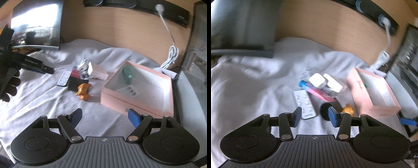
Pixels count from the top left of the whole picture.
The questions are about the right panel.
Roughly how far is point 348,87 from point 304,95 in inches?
7.47

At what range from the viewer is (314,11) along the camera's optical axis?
278 mm

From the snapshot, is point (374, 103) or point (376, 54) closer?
point (374, 103)

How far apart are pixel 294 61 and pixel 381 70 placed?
1.520 feet

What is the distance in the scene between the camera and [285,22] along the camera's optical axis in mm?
287

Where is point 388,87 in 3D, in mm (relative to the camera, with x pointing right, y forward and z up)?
(341, 355, -7)

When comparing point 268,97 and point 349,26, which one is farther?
point 349,26

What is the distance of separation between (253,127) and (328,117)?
0.628ft

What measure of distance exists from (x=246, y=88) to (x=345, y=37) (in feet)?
1.313

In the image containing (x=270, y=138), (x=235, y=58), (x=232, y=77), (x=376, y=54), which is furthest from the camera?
(x=376, y=54)

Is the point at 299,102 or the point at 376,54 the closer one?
the point at 299,102

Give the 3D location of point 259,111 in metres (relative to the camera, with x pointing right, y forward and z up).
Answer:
(-0.129, 0.193, -0.060)

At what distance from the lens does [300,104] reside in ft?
0.790

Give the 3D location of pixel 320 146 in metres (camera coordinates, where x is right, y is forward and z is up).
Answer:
(0.003, 0.052, -0.038)

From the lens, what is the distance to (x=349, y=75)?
39.1cm

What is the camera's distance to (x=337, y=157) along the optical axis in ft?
0.140

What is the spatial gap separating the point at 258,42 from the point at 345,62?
0.327 metres

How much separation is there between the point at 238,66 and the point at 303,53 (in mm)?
210

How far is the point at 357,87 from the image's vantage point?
31.9 centimetres

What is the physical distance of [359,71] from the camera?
37.4cm

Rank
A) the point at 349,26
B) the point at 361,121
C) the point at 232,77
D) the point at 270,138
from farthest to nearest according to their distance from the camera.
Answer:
1. the point at 349,26
2. the point at 232,77
3. the point at 361,121
4. the point at 270,138

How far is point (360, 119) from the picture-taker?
82mm

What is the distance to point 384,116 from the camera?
275mm
